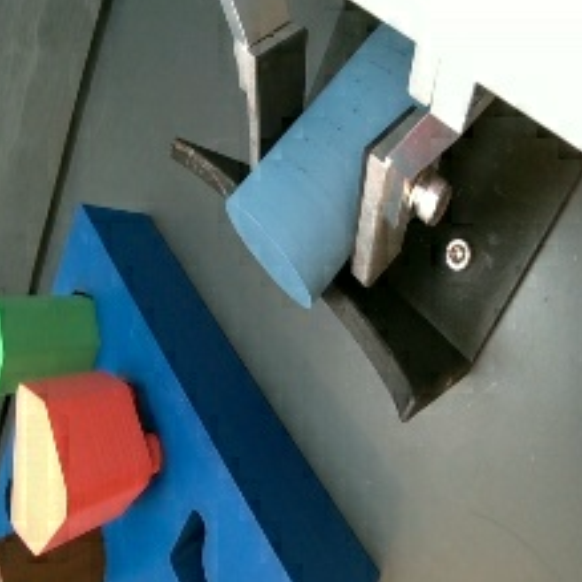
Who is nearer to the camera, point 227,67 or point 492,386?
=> Point 492,386.
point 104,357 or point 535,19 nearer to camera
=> Point 535,19.
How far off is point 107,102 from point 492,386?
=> Approximately 31.1 centimeters.
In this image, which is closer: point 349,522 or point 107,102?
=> Point 349,522.
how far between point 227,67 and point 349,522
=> Approximately 20.6 centimeters.
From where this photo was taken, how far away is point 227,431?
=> Approximately 20.0 centimeters.
